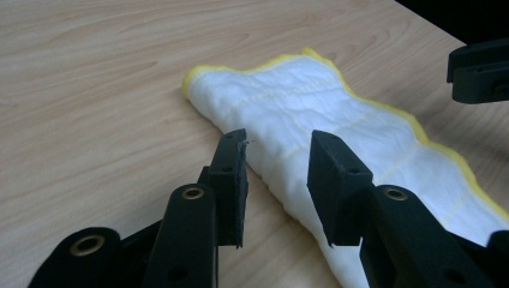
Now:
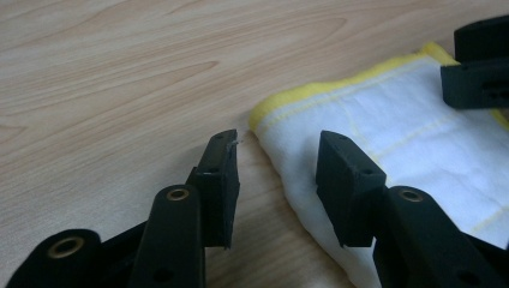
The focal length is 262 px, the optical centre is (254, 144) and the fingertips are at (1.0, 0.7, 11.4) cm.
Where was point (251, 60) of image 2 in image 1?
[181, 60]
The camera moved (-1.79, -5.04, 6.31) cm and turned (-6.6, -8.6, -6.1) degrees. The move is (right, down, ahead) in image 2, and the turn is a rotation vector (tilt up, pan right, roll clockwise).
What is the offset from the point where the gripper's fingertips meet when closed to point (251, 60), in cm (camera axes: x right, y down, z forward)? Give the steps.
Same point in image 1: (181, 60)
Lens distortion: small
Without the rotation = (181, 60) rotated by (6.6, 8.6, 6.1) degrees = (231, 23)
Parallax in y = 23 - 60 = -37 px
Pixels from centre = 23 - 144 = -121 px
Depth = (focal length · move down - pixels from centre · move ahead) / parallax = (262 · (-5.04) - (-121) · 6.31) / (-37) = (-1320.48 - (-763.51)) / (-37) = -556.97 / (-37) = 15.1 cm
Right of the camera = (x - centre x) · depth / focal length = (251 - 254) · 15.1 / 262 = -0.2 cm
Down from the camera = (y - centre y) · depth / focal length = (60 - 144) · 15.1 / 262 = -4.8 cm
From the fingertips = (right, down, depth) - fingertips = (-0.2, -4.8, 15.1) - (1.0, 0.7, 11.4) = (-1.2, -5.5, 3.7) cm
Would the fingertips close on that exact spot? no
